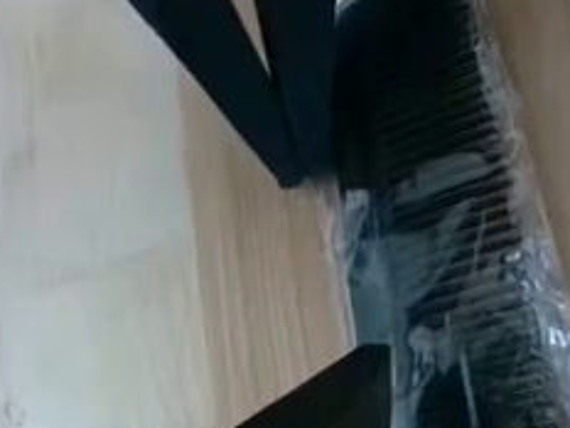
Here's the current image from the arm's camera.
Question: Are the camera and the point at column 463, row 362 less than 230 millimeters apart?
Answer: yes

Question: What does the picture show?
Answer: It shows a black gripper next to a dark, ridged object wrapped in clear plastic on a light wood-grain surface.

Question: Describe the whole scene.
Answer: A dark, ridged object in clear, shiny plastic wrap lies on a light wood-grain surface. Black gripper parts reach in from the top and bottom edges, close to the wrapped object. The left side of the surface is paler, and the image is somewhat blurry.

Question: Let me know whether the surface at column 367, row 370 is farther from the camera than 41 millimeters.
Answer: yes

